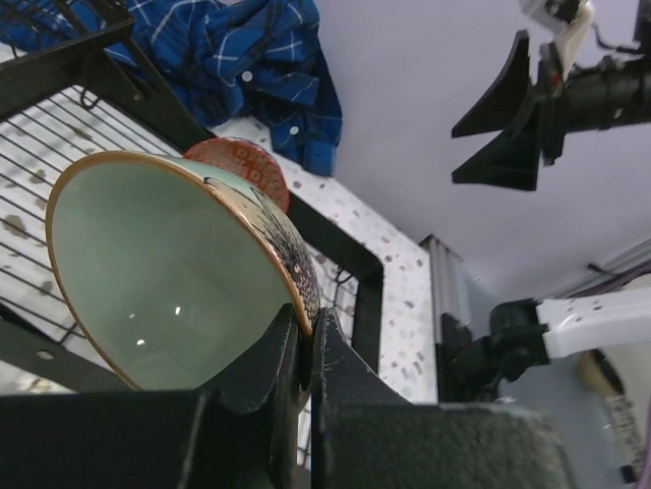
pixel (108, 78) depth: 0.407 metres
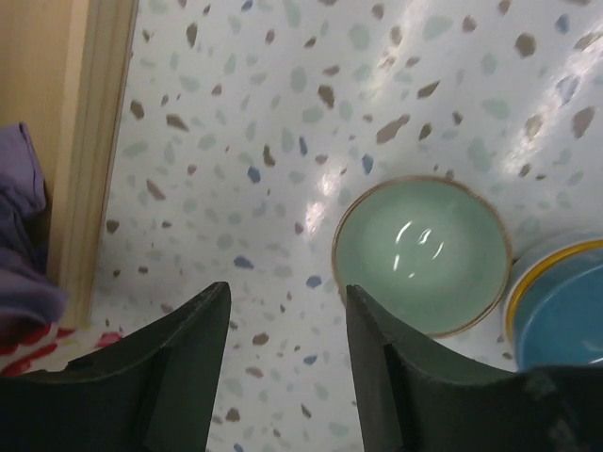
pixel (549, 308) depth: 0.201 metres
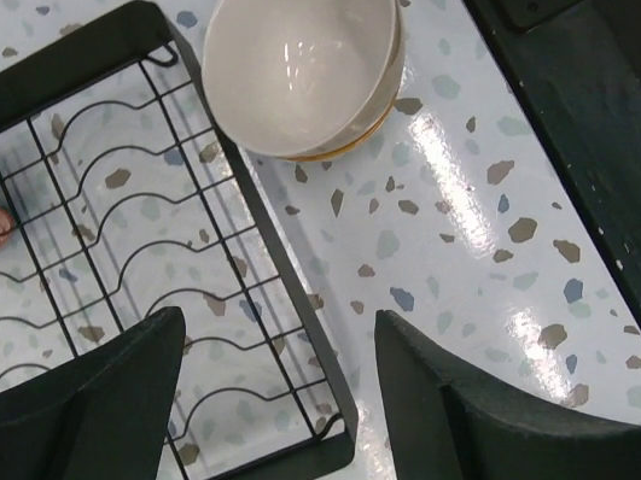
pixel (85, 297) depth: 0.336 metres
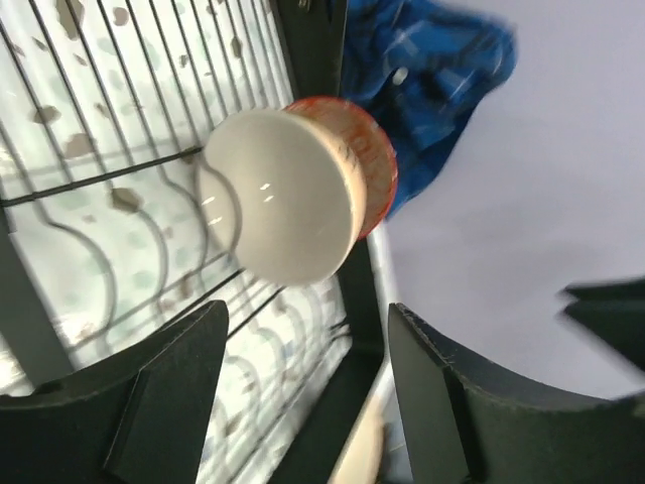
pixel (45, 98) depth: 0.198 metres
